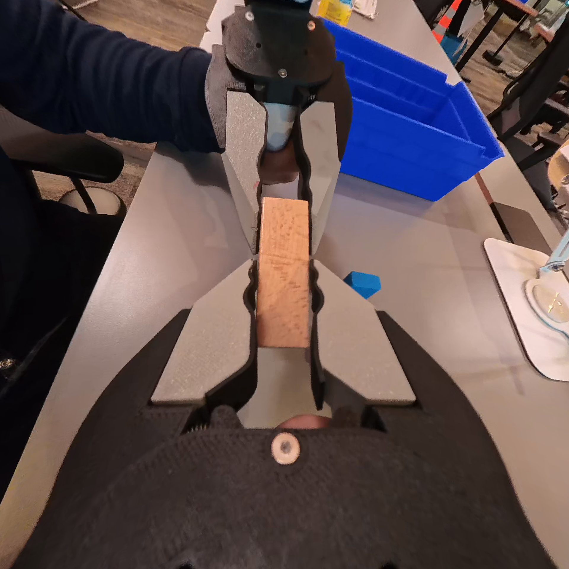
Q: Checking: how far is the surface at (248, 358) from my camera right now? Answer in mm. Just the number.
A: 74
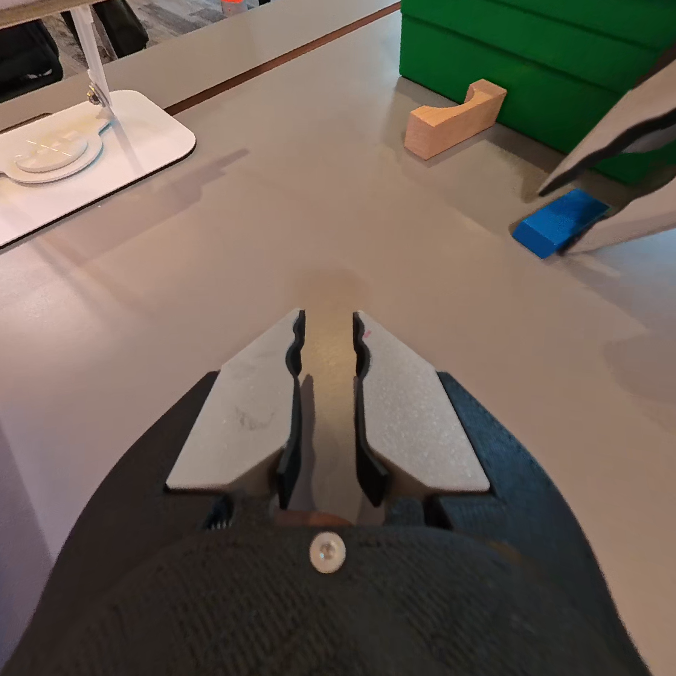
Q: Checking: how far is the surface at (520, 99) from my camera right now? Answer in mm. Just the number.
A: 275
